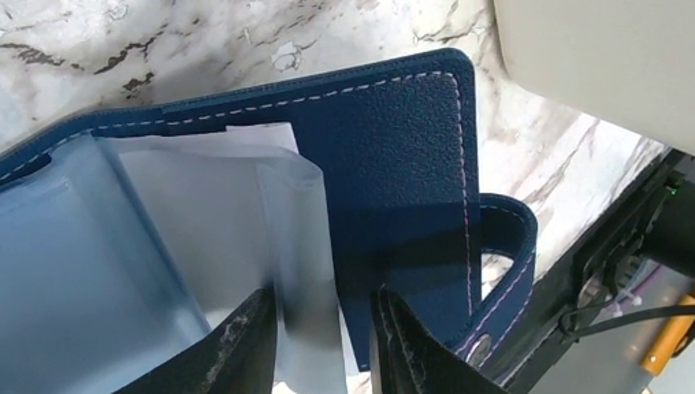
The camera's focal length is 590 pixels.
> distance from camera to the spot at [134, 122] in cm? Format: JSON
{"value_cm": 11.5}
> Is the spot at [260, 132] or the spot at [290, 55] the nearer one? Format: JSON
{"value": "spot at [260, 132]"}
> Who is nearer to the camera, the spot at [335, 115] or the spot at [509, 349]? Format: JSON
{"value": "spot at [335, 115]"}
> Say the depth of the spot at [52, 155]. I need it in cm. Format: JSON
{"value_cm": 11.3}
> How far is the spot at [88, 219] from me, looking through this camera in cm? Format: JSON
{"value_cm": 11.8}
